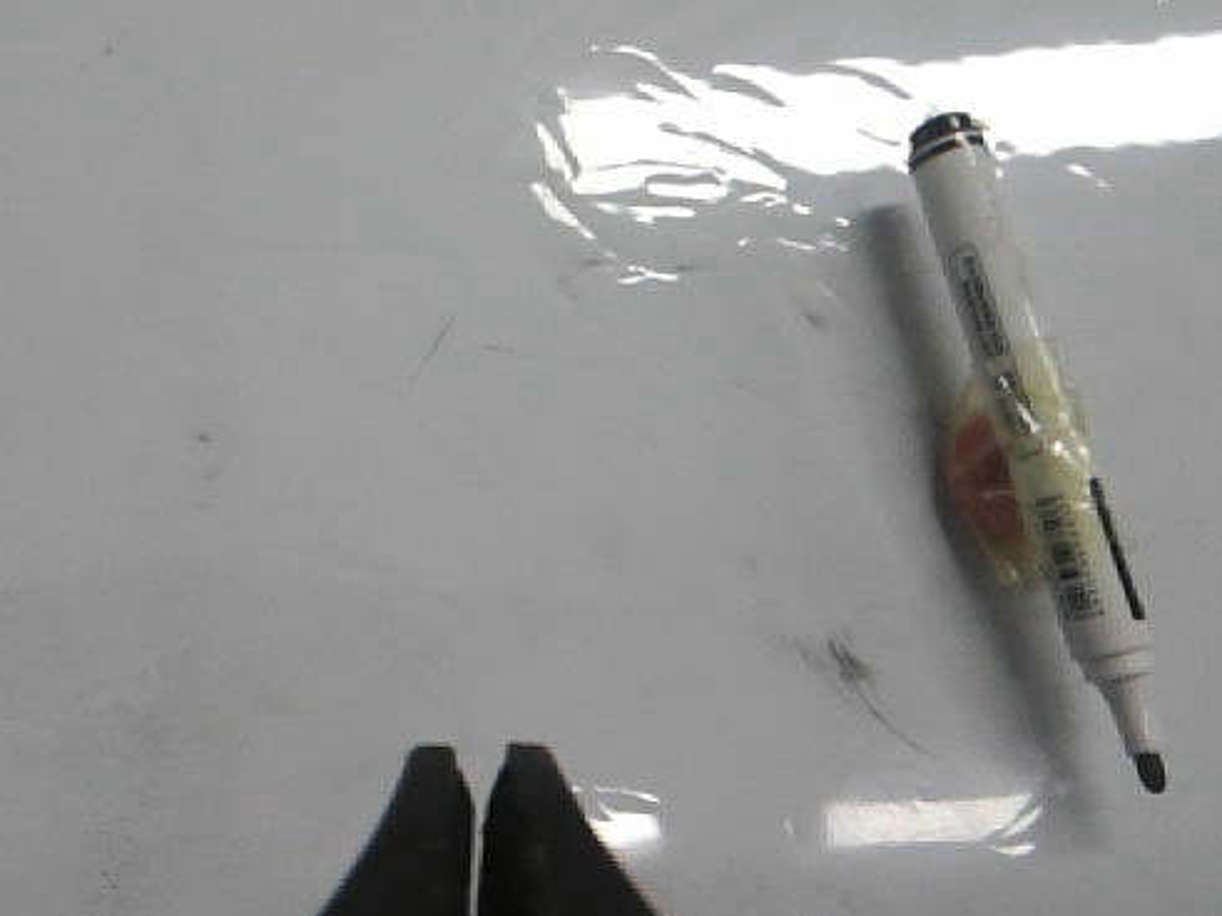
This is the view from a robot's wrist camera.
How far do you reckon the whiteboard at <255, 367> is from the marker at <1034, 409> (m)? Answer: about 0.159 m
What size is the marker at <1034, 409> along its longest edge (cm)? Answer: about 13.8 cm
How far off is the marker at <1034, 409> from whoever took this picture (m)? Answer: about 0.242 m
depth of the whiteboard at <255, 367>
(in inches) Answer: about 10.5 in
